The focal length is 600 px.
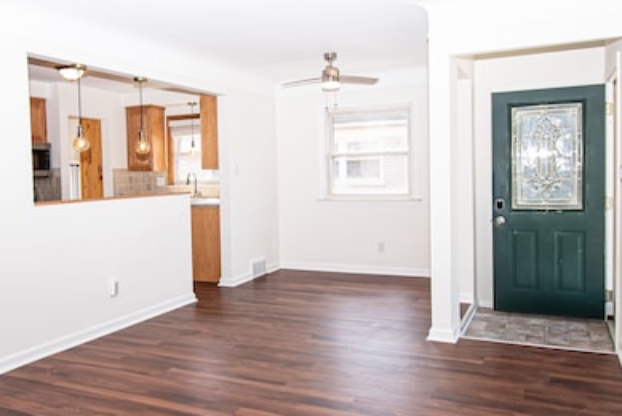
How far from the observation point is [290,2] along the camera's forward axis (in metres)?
4.08

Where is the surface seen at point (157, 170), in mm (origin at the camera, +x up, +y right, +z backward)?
(501, -2046, -7783)

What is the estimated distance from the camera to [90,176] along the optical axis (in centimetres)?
741

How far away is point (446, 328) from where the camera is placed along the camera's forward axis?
455cm

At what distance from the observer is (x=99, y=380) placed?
3.64 m

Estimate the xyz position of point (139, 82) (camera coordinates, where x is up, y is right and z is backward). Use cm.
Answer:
(113, -155, -525)

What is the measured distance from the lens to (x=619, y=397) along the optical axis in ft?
11.5

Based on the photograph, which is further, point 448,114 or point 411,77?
point 411,77

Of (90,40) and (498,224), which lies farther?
(498,224)

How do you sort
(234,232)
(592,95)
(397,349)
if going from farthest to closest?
(234,232)
(592,95)
(397,349)

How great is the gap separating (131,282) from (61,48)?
2.02m

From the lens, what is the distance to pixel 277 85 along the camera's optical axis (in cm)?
766

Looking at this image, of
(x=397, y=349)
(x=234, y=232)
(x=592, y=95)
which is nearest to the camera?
(x=397, y=349)

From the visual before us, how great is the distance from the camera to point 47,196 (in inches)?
271

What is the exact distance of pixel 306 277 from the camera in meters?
7.20

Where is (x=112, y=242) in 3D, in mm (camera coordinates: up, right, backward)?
(-284, -1635, -4786)

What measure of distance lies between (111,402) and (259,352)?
1231 mm

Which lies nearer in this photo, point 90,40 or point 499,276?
point 90,40

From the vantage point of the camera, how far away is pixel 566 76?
5.27 metres

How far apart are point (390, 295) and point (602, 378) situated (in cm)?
252

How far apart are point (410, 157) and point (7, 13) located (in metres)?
4.83

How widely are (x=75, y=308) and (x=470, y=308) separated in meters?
3.43

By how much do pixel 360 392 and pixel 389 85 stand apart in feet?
15.1
